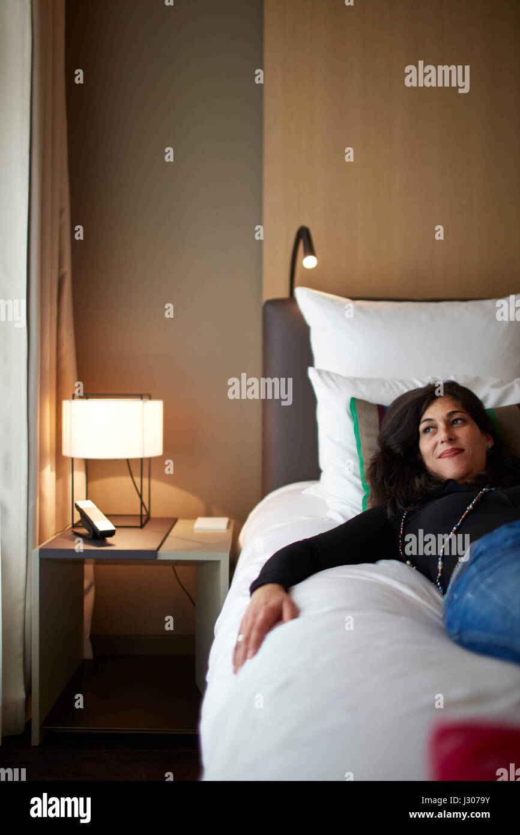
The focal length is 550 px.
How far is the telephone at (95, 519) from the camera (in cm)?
172.9
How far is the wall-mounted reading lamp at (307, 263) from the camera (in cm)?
202.7
